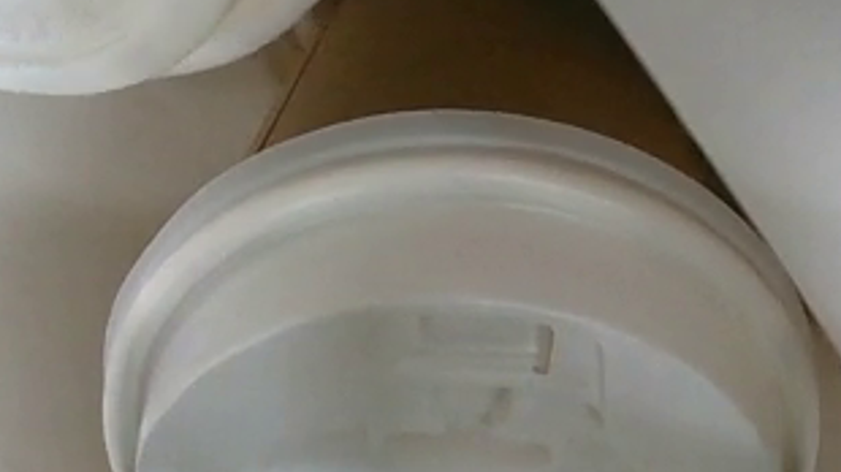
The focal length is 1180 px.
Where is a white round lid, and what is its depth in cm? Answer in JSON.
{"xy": [457, 389], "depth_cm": 12.3}
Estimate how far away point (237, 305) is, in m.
0.121
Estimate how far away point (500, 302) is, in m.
0.116
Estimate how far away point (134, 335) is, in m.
0.128
